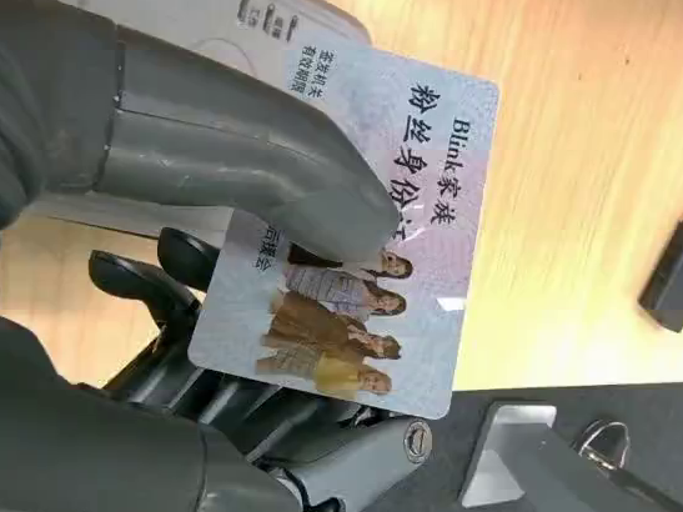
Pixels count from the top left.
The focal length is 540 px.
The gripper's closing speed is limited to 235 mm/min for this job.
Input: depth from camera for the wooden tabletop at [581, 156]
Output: 11.9 in
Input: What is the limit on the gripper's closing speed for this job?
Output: The gripper's closing speed is limited to 235 mm/min.
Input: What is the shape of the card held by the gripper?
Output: Rectangle with rounded corners
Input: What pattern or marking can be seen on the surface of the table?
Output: The table surface has a light wood-grain pattern.
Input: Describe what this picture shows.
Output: A dark grey robotic hand holds a pale plastic card printed with Chinese text and a picture of four people, above a light wooden table.
